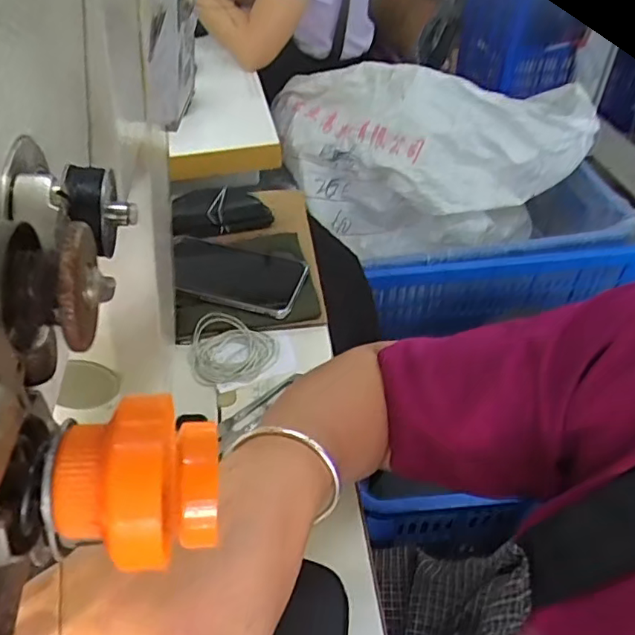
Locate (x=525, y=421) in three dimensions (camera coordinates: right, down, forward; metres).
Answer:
(0.115, 0.058, 0.311)

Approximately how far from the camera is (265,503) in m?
0.25

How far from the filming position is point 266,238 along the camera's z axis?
63.7 cm

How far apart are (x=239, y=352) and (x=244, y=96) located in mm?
570

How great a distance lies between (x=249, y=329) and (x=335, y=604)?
281 mm

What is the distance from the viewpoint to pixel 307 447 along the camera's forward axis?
0.967 ft

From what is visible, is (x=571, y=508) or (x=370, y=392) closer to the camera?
(x=571, y=508)

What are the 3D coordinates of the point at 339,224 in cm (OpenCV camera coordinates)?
(4.3, -18.1, 109.7)

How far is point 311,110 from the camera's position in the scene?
1.12 meters

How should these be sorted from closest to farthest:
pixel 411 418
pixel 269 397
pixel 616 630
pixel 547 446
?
1. pixel 616 630
2. pixel 547 446
3. pixel 411 418
4. pixel 269 397

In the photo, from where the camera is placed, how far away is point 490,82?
2.16 metres

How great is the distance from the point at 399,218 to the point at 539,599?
2.932 ft

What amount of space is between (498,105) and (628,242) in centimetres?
32.3

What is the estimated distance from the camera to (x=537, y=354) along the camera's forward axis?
0.32m

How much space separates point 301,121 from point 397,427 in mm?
856

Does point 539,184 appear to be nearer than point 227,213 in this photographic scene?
No

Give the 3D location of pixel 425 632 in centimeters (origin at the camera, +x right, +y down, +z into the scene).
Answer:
(9.8, 28.4, 50.6)

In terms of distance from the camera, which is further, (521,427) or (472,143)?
(472,143)

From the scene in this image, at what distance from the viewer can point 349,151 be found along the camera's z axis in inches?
40.07

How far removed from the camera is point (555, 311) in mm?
325

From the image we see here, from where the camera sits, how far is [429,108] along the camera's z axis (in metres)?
0.94

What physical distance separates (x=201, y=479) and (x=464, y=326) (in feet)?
3.18

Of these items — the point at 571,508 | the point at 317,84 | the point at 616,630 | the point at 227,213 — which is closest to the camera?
the point at 616,630
